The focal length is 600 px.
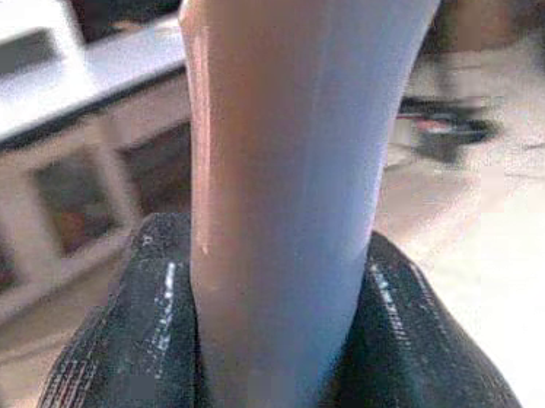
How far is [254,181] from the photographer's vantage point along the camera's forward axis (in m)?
0.057

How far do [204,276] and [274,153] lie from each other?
0.055 ft

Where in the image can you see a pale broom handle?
(318, 60)

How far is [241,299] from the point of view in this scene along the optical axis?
62 mm

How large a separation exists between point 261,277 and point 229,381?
0.014 metres

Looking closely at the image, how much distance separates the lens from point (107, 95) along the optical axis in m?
0.937

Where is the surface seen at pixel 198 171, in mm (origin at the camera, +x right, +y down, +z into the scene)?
(-8, -3, 62)

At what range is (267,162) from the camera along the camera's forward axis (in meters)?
0.055

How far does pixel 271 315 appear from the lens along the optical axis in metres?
0.063

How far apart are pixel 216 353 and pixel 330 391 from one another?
15mm

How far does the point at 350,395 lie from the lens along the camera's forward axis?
0.228 feet

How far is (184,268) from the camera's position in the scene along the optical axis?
0.064 meters

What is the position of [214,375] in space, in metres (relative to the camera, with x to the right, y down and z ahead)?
(-0.007, 0.019, 0.067)

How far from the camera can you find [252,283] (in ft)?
0.201
